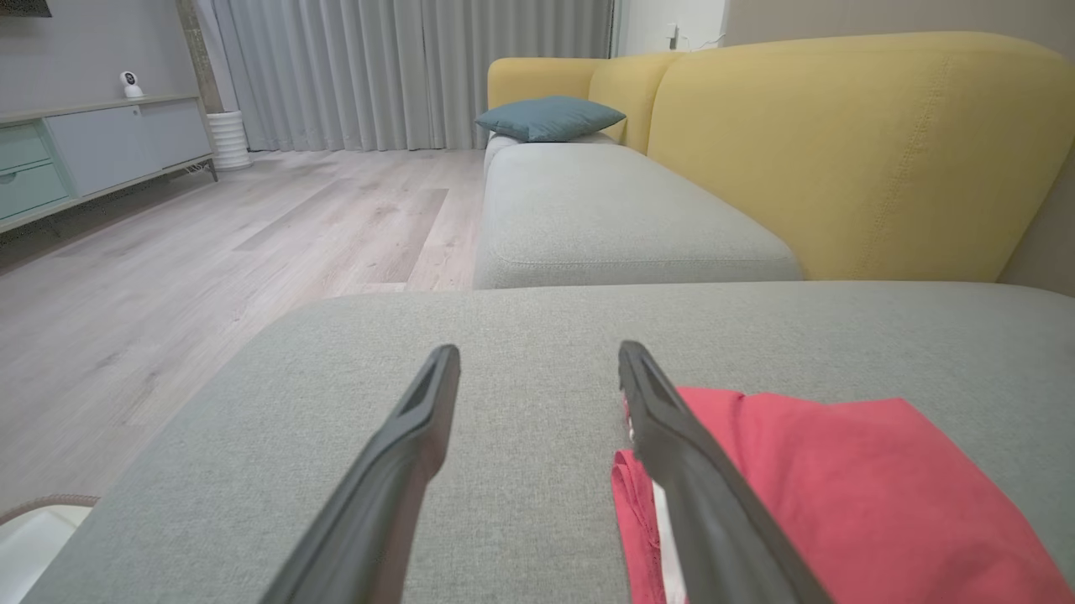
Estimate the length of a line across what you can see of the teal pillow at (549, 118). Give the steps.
Physical span ≈ 64.8 cm
Edge pixels: (476, 122), (625, 115)
Span in pixels = √((625 − 476)² + (122 − 115)²) = 149 px
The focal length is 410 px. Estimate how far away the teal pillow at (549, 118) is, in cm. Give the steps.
Depth = focal length × physical span ÷ span in pixels = 410 × 64.8 ÷ 149 = 178.3 cm
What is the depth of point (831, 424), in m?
0.242
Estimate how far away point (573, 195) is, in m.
0.859
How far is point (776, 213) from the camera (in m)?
0.815
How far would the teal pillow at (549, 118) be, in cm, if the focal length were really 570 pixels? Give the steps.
Depth = focal length × physical span ÷ span in pixels = 570 × 64.8 ÷ 149 = 247.9 cm
